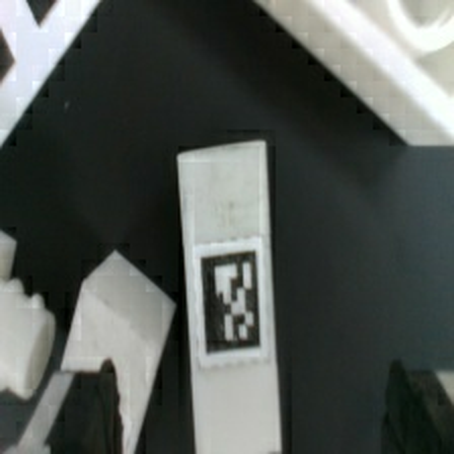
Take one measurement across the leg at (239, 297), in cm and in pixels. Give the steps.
Actual span ≈ 3.0 cm
Edge pixels: (187, 301), (272, 296)
Apparent span = √((272 − 187)² + (301 − 296)²) = 85 px
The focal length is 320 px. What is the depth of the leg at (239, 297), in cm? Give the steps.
Depth = focal length × actual span ÷ apparent span = 320 × 3.0 ÷ 85 = 11.3 cm
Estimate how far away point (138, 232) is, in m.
0.141
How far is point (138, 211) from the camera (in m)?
0.141
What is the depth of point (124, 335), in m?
0.115
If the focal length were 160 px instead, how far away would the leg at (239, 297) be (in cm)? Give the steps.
Depth = focal length × actual span ÷ apparent span = 160 × 3.0 ÷ 85 = 5.6 cm
